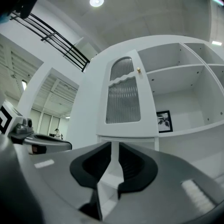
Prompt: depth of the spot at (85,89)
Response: about 119.4 cm

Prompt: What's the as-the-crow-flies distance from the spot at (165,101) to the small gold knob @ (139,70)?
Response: about 31.4 cm

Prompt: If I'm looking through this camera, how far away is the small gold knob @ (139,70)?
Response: about 28.8 cm

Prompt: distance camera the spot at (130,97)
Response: about 29.8 cm

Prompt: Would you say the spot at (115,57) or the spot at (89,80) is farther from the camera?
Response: the spot at (89,80)

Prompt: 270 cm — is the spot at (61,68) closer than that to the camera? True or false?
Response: true

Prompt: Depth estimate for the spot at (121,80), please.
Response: about 35.8 cm

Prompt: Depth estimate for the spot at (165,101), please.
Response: about 40.5 cm

